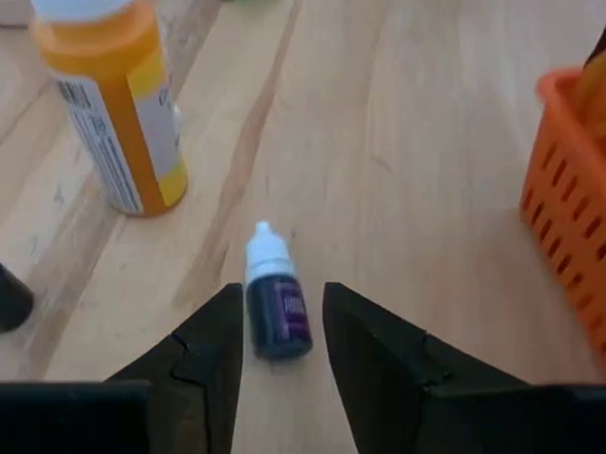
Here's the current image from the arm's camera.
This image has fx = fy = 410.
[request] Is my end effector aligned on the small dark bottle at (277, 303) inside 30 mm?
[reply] yep
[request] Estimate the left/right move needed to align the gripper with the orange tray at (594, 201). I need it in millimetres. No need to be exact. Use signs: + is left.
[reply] -91
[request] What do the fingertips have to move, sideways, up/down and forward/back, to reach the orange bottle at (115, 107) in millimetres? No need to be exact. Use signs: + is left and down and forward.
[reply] 49, -47, 32
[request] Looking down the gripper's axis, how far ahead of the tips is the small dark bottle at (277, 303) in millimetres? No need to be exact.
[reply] 19
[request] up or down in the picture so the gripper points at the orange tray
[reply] up
